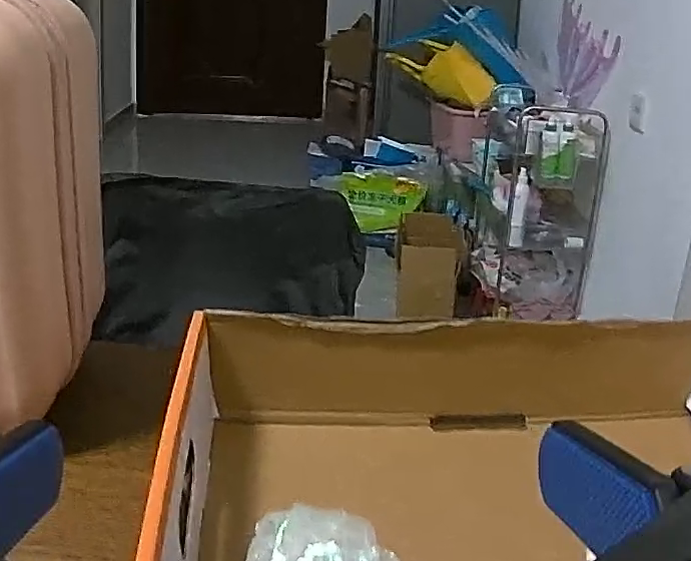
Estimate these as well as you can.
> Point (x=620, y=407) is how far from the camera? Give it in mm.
about 438 millimeters
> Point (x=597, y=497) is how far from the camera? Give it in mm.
about 118 millimeters
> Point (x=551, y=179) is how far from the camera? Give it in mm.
about 1828 millimeters
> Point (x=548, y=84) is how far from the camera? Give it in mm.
about 2367 millimeters
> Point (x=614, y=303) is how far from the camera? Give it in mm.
about 1821 millimeters
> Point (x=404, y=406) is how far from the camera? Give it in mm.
about 425 millimeters
